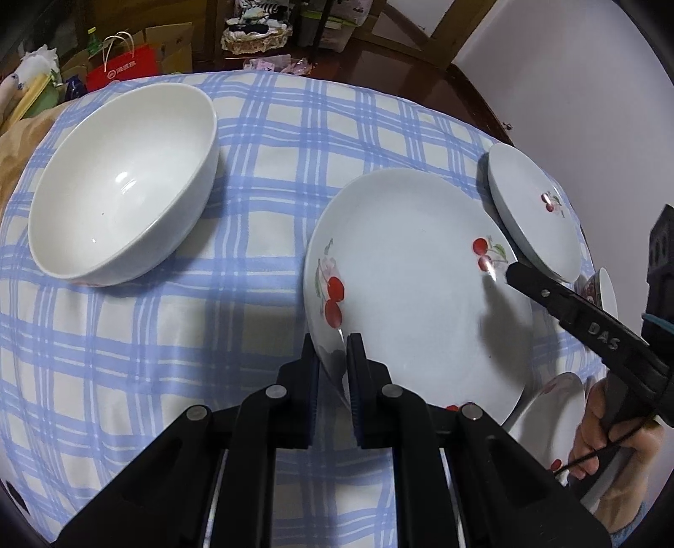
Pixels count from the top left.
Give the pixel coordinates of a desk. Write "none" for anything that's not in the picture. 261,165
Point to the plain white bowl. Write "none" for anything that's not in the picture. 122,181
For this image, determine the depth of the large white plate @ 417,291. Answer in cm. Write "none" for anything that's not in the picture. Approximately 16.5 centimeters
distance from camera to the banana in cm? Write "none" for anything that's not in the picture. none
